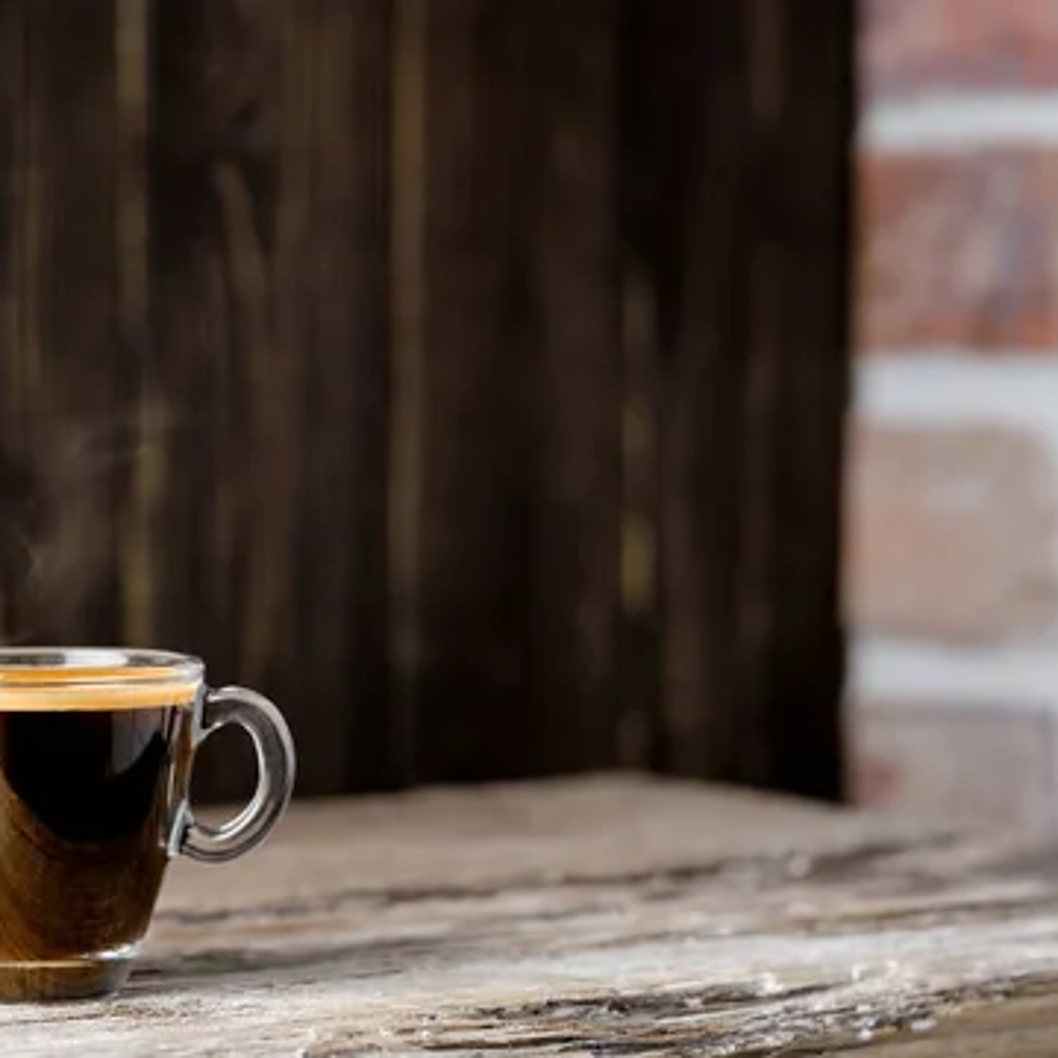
From the viewpoint of this photo, the cup handle is 77.3 centimetres away.
From the viewpoint of this photo, the red brick at (953,533) is 106.1 centimetres away.
From the viewpoint of this photo, the cup rim is 75.6 centimetres away.
From the viewpoint of this photo, the glass cup base is 74.6 centimetres away.
From the viewpoint of this photo, pixel (265,348) is 102.1 centimetres away.
